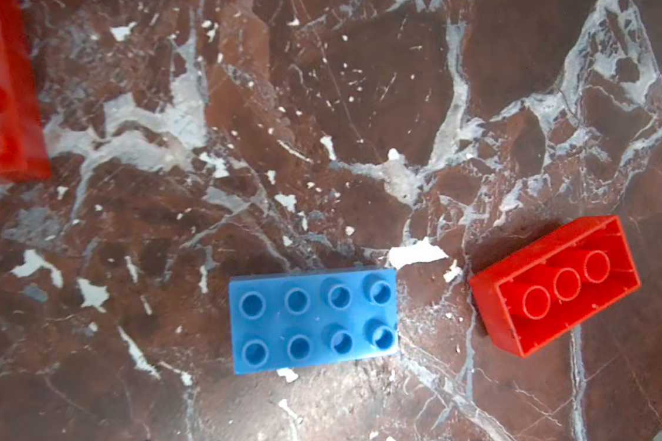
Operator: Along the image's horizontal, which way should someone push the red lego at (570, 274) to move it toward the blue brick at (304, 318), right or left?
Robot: Left
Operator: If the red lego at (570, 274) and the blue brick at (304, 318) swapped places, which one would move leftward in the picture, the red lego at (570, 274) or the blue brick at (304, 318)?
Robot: The red lego
